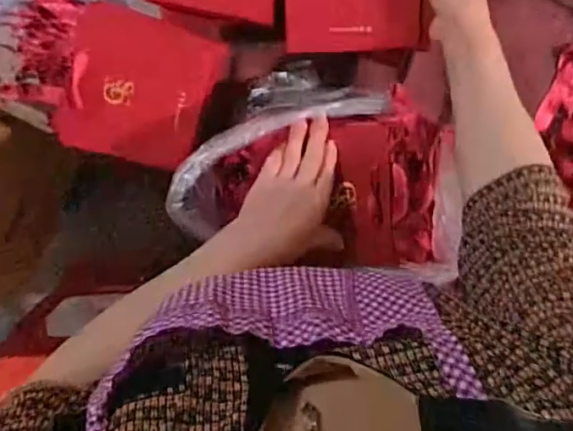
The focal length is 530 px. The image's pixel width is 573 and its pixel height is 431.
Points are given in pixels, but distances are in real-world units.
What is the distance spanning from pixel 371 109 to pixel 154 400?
354 mm

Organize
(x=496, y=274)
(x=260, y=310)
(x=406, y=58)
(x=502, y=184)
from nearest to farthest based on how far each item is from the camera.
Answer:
(x=260, y=310) < (x=496, y=274) < (x=502, y=184) < (x=406, y=58)

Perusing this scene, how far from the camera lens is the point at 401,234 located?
1.736ft

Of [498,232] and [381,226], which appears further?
[381,226]

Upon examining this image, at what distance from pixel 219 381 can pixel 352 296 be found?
0.118 meters

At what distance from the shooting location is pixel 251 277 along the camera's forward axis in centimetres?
39.0

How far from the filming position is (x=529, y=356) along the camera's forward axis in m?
0.276

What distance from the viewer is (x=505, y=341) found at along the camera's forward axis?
0.969 ft

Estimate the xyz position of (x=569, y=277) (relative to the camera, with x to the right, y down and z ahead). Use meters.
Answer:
(0.181, 0.039, 0.338)

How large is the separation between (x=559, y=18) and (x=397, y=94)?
9.71 inches

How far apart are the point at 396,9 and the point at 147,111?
0.952 ft

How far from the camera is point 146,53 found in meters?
0.568

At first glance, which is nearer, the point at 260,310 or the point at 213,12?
the point at 260,310

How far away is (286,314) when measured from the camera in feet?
1.136

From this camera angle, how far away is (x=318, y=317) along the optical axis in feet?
1.077

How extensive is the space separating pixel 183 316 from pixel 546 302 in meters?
0.221

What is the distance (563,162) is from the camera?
0.616 metres

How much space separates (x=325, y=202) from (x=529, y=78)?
0.325m

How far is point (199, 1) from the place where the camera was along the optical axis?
56.4 cm

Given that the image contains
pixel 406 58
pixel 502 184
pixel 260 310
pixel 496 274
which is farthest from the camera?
pixel 406 58

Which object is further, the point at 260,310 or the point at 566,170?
the point at 566,170

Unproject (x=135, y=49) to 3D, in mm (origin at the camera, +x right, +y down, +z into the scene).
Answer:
(-162, -178, 564)

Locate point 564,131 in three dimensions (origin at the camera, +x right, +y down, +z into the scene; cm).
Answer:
(33.0, -10.0, 62.4)
